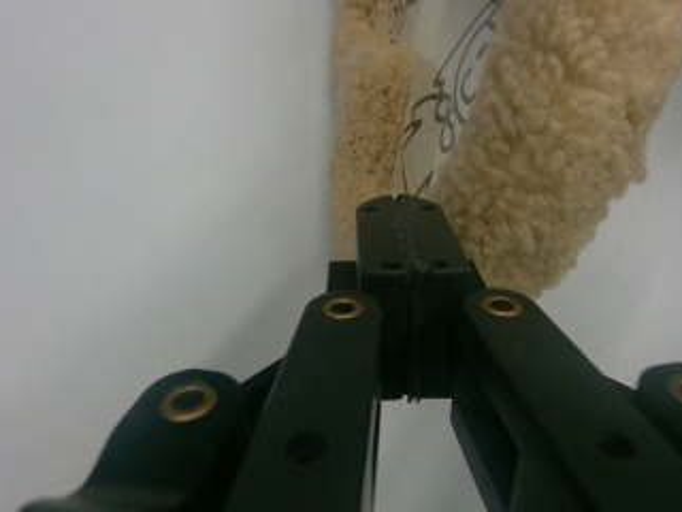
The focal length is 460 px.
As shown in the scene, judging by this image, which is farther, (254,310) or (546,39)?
(254,310)

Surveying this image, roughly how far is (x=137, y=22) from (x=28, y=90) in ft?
0.209

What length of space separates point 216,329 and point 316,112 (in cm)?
11.3

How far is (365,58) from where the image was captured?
0.189m

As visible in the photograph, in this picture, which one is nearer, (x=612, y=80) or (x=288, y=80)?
(x=612, y=80)

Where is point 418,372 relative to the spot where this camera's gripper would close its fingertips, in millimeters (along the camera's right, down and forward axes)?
(5, 27, -18)

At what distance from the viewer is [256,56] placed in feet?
0.758

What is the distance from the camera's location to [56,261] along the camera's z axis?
165mm

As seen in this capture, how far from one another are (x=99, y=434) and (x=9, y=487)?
24mm

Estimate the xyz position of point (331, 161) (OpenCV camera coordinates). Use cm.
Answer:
(-0.4, -4.0, 19.6)

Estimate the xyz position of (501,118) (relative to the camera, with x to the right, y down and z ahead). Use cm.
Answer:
(3.9, -3.4, 11.1)

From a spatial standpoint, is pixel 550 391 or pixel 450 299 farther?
pixel 450 299

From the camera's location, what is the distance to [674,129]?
0.779ft

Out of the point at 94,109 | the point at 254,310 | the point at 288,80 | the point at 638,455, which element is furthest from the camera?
the point at 288,80

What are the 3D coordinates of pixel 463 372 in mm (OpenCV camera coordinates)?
(22, 21, 81)

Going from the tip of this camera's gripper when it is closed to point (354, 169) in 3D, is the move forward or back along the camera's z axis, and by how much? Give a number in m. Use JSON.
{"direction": "forward", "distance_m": 0.075}

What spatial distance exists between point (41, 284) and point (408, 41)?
0.165 meters

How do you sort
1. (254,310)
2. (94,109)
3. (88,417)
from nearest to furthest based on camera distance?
(88,417), (254,310), (94,109)

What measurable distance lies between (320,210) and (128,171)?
7.7 cm

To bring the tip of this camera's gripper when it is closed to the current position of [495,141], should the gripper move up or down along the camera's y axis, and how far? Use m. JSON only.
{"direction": "up", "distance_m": 0.024}

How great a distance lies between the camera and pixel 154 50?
225mm

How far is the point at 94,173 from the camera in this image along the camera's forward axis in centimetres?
18.5

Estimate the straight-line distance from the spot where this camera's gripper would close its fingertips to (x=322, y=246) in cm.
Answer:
7.3

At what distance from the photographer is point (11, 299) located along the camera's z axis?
0.513ft

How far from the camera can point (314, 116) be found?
214 millimetres

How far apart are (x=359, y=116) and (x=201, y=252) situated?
3.21 inches

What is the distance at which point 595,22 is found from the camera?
98 millimetres
